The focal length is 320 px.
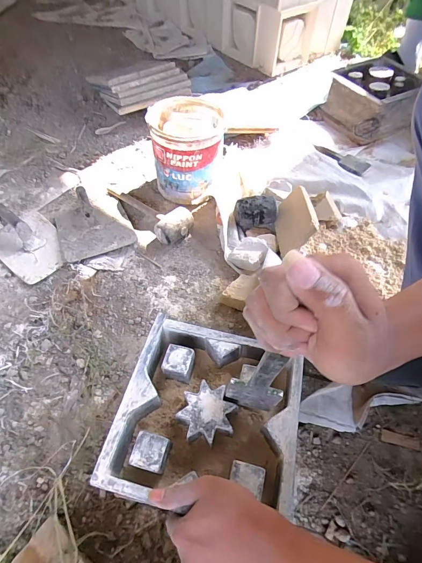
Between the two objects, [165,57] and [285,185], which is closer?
[285,185]

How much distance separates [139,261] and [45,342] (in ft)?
0.827

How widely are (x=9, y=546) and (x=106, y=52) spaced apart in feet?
5.351

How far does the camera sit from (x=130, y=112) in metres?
0.994

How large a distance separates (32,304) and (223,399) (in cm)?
46.1

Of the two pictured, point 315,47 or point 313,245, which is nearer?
point 313,245

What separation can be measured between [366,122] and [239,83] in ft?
1.625

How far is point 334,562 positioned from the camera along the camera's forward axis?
0.815ft

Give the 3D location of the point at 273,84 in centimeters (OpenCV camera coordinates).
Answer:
(23.6, -75.2, 121.4)

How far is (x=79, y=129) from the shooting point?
3.372 ft

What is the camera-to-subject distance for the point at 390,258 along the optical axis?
73.4 cm

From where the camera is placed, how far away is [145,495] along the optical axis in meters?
0.358

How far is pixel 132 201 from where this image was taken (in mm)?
815

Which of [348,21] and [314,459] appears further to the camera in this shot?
[348,21]

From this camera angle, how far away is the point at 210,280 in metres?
0.699

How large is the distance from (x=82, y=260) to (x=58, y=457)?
0.381 m

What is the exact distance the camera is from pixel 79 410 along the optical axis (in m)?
0.536

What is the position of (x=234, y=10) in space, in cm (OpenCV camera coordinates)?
(8.1, -93.7, 110.0)

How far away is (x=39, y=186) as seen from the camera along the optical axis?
2.912ft

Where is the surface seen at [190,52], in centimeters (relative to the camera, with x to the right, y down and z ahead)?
(-8.3, -94.0, 130.6)

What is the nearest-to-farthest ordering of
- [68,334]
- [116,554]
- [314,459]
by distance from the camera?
[116,554]
[314,459]
[68,334]

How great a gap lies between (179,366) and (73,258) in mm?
399

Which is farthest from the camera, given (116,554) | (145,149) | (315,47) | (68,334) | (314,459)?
(315,47)
